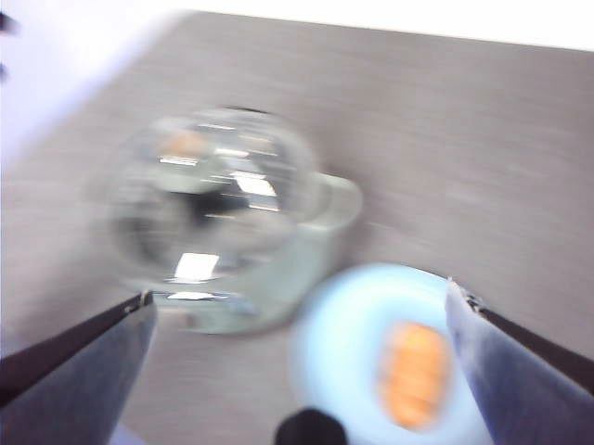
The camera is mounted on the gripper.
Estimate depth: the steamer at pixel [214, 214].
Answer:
0.549 m
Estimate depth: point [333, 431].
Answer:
0.385 m
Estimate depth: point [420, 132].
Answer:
0.618 m
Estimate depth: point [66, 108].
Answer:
0.852 m
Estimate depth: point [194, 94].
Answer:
0.798 m
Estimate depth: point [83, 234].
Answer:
0.633 m
